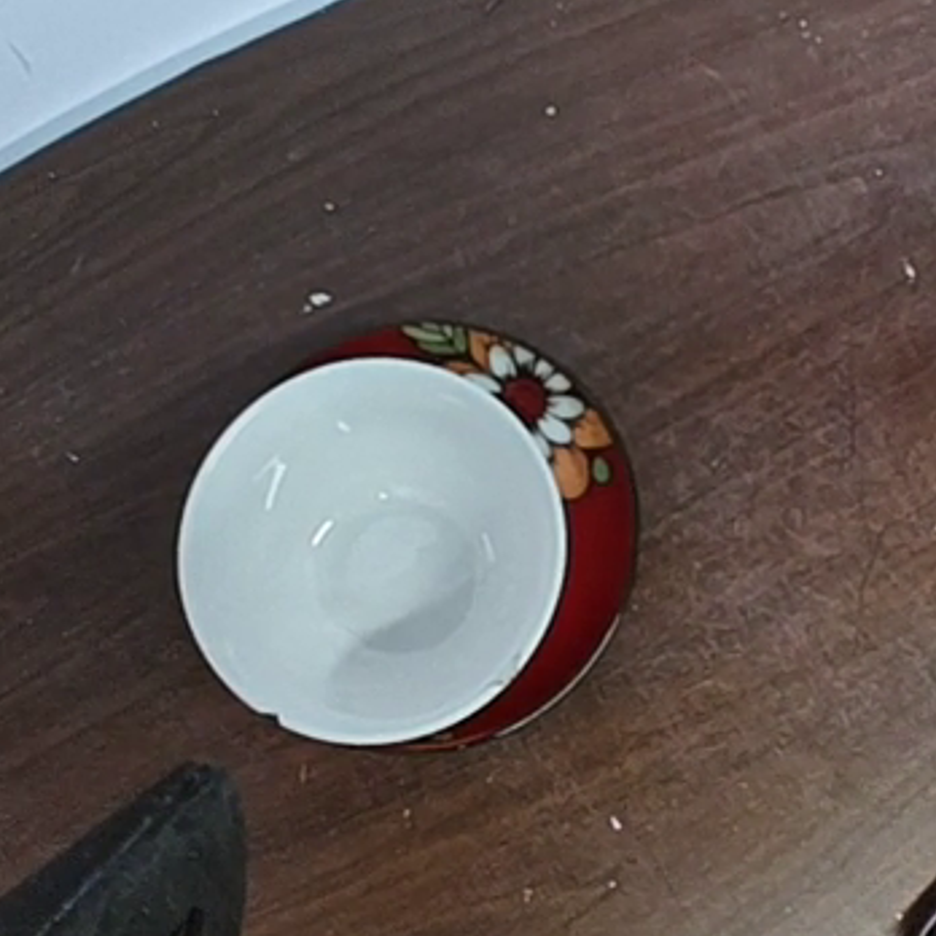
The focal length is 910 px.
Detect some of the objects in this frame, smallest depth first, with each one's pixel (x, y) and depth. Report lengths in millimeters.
1. white bowl: [372, 550], 296 mm
2. red floral plate: [587, 458], 323 mm

